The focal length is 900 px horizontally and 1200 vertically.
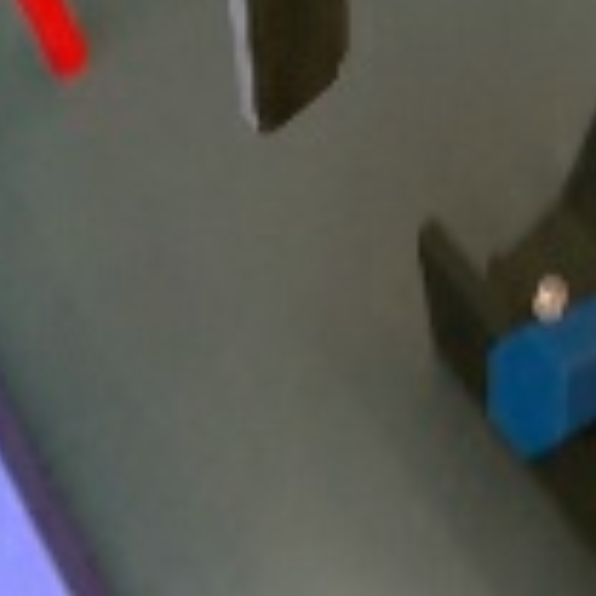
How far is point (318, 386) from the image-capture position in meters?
0.30

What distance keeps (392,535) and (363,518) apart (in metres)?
0.01

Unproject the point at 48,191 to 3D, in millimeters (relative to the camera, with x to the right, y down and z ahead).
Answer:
(-95, -30, 363)

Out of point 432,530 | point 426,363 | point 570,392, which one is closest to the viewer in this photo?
point 570,392

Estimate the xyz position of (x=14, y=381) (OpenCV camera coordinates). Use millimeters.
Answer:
(-99, 23, 329)

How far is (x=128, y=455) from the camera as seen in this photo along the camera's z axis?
0.30 meters

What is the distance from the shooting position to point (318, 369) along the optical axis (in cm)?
30.2

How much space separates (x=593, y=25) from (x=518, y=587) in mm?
168

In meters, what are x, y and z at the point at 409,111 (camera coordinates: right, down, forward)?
(0.042, -0.052, 0.339)

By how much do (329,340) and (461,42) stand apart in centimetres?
10.7

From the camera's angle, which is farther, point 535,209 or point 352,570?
point 535,209

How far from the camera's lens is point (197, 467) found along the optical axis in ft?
0.98

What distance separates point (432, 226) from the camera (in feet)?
0.84

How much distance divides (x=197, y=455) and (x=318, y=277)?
2.45 inches

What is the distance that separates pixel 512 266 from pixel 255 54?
0.15 metres

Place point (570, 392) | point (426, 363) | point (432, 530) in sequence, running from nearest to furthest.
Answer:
point (570, 392) < point (432, 530) < point (426, 363)

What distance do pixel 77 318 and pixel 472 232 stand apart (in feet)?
0.47

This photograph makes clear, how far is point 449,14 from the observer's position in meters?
0.35

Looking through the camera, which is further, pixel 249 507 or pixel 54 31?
pixel 54 31

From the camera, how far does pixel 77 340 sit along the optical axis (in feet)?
1.08

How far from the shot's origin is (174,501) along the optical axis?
294 mm

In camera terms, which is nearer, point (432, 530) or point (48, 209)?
point (432, 530)

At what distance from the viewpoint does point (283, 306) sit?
316 millimetres
